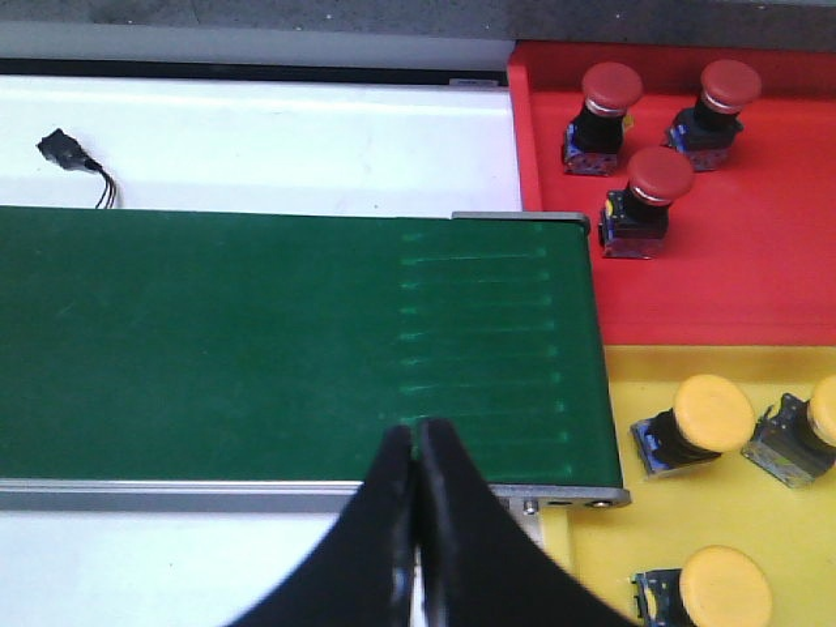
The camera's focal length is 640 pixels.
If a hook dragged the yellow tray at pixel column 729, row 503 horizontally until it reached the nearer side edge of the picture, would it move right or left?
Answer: right
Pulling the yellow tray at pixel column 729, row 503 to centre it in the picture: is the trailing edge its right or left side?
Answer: right
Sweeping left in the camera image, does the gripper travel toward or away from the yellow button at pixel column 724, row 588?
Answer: away from
